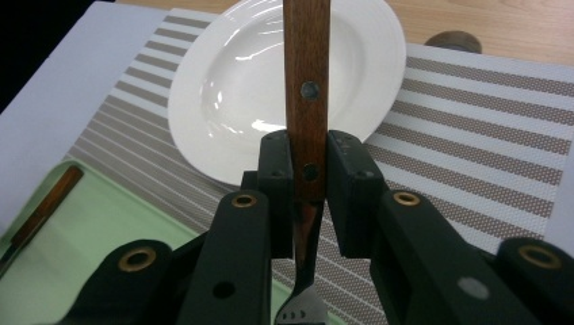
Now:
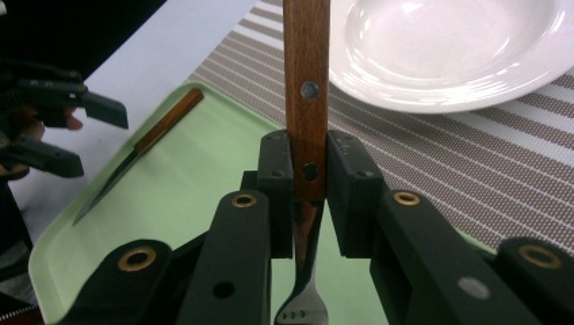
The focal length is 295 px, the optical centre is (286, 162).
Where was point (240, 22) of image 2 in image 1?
[116, 84]
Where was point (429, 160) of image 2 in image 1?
hidden
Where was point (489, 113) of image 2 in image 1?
hidden
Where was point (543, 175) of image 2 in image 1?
hidden
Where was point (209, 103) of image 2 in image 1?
[88, 181]
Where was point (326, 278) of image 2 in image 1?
out of view
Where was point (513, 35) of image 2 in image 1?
[343, 92]
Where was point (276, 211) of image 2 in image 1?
on the gripper
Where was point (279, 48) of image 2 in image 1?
[154, 112]
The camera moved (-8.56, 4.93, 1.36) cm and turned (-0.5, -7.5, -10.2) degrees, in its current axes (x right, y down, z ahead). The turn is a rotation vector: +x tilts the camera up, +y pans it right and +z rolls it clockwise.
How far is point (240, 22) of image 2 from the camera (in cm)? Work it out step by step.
Same point in image 1: (116, 84)
Lens distortion: small
With the camera's turn undone = (116, 84) rotated by (0.5, 7.5, 10.2) degrees = (179, 62)
Parallax in x = 179 - 240 = -61 px
Pixels from centre = 179 - 286 = -107 px
Depth = (focal length × move right - pixels from centre × move ahead) / parallax = (295 × (-8.56) - (-107) × 1.36) / (-61) = (-2525.2 - (-145.52)) / (-61) = -2379.68 / (-61) = 39.0 cm
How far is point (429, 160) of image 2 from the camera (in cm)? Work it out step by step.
Same point in image 1: hidden, so can't triangulate
Depth ≈ 21.9 cm
